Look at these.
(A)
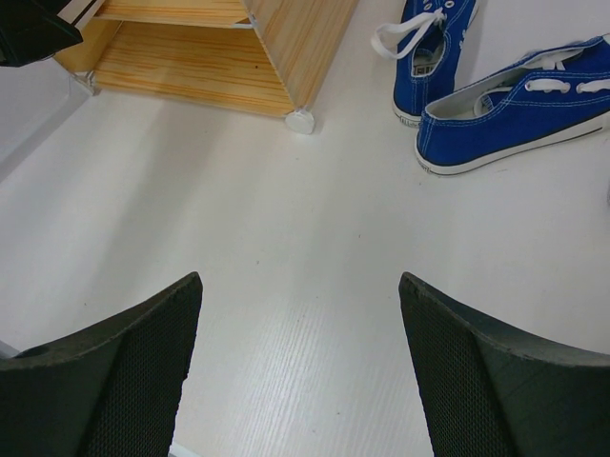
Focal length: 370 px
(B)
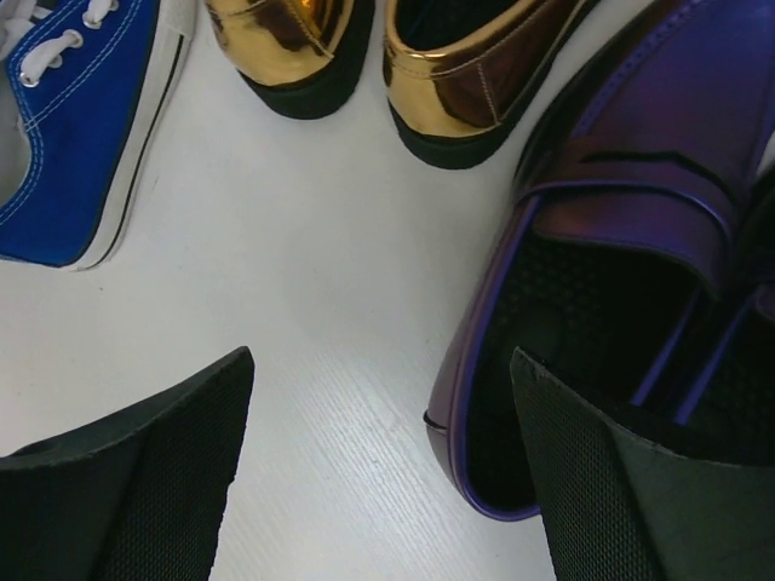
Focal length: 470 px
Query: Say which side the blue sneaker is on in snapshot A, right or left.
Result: right
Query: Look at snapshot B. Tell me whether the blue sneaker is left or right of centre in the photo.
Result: left
